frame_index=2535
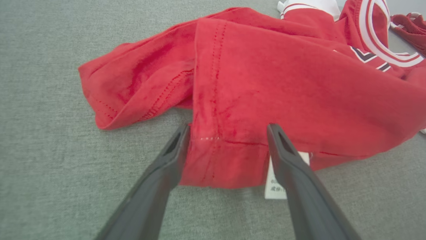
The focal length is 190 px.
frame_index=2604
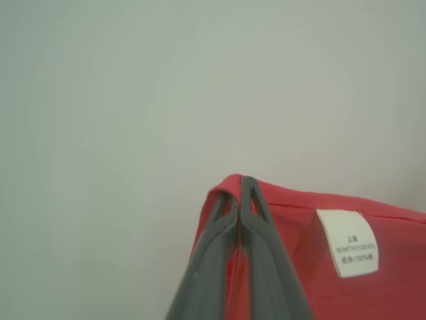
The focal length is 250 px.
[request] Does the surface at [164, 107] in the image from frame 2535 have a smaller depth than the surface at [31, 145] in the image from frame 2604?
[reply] yes
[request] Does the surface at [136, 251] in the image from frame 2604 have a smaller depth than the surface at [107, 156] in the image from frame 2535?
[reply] no
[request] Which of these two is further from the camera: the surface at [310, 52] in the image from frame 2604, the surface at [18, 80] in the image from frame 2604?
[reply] the surface at [310, 52] in the image from frame 2604
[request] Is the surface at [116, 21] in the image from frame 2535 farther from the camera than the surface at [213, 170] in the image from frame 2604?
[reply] no
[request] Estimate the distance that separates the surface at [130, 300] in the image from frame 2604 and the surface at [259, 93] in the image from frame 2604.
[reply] 286 mm
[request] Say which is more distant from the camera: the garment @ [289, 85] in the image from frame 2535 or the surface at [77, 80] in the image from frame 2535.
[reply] the surface at [77, 80] in the image from frame 2535
